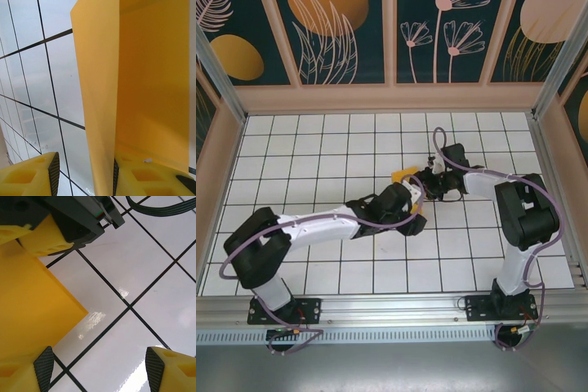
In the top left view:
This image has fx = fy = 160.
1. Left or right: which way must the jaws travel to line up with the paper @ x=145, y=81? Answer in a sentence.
The paper @ x=145, y=81 is positioned to the gripper's right.
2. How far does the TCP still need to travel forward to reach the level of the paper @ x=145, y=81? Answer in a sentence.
Only counting the approach direction, the paper @ x=145, y=81 is forward of the fingertip plane by 0.032 m.
